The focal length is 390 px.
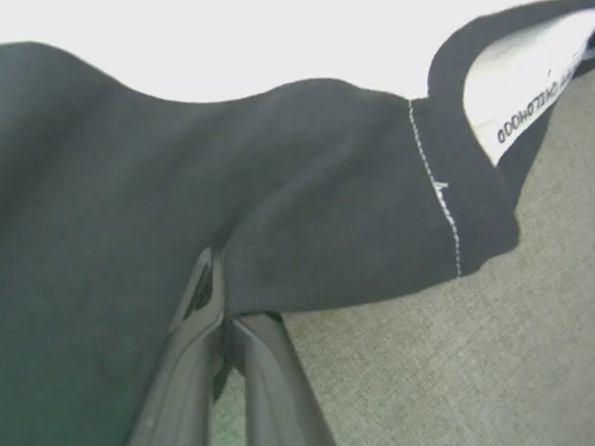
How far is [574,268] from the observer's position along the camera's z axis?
16.2 cm

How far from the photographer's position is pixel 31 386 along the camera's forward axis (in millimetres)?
96

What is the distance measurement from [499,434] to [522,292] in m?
0.048

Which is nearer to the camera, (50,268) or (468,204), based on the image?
(50,268)

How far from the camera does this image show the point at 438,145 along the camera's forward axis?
15.1cm

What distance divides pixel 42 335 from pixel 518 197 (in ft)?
0.562

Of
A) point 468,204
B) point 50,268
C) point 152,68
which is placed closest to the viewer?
point 50,268

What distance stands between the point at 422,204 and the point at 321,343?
0.196 feet

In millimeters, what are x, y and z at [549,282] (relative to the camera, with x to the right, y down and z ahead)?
(91, 22, 155)

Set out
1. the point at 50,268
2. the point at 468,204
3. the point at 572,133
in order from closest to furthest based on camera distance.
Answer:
1. the point at 50,268
2. the point at 468,204
3. the point at 572,133

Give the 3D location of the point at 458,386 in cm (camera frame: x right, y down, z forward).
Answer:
(4.8, 5.0, 12.9)

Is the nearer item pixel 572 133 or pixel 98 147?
pixel 98 147

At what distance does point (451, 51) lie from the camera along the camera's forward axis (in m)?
0.166

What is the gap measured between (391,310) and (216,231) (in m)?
0.060

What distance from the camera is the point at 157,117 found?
0.120 m

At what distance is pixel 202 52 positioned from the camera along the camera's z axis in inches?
5.16

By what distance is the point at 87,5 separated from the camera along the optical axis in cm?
11.9

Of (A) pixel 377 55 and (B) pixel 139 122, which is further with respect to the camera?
(A) pixel 377 55

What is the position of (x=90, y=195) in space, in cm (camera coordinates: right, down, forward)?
(-6.1, -0.8, 10.8)

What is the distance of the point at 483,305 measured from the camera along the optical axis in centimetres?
14.1

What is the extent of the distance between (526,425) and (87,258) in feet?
0.478

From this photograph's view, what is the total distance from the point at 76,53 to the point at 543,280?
0.180 meters

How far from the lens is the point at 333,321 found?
0.398 ft
